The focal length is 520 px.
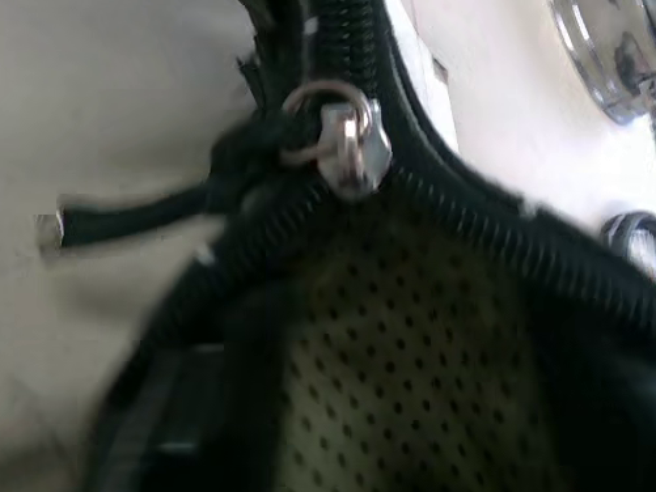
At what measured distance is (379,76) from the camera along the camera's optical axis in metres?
0.072

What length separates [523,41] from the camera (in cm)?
32.8

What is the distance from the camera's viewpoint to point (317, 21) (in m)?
0.072

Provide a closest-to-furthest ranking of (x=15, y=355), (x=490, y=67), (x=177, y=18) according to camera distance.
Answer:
(x=15, y=355) < (x=177, y=18) < (x=490, y=67)

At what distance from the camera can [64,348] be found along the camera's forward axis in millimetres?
119

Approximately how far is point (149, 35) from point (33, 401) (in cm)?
10.0

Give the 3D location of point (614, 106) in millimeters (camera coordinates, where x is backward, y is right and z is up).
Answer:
(-394, 225, 109)

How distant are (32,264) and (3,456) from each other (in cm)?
4.0

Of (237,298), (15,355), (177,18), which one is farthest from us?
(177,18)

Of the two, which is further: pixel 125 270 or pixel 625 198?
pixel 625 198

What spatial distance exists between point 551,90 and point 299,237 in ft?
1.055

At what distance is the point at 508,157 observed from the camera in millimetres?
278

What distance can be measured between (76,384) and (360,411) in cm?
7.2

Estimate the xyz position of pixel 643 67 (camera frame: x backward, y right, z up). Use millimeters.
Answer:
(-358, 226, 128)

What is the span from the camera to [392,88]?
72mm

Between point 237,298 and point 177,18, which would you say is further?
point 177,18

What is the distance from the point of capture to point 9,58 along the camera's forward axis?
122 mm

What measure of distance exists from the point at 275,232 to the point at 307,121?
0.016 metres

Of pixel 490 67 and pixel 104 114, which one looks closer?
pixel 104 114

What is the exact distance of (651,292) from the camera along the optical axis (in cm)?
6.6

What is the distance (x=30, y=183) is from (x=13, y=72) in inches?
1.06

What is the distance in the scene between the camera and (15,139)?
0.391 ft

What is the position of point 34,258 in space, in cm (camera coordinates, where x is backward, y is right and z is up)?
(-11.8, -6.6, -0.3)
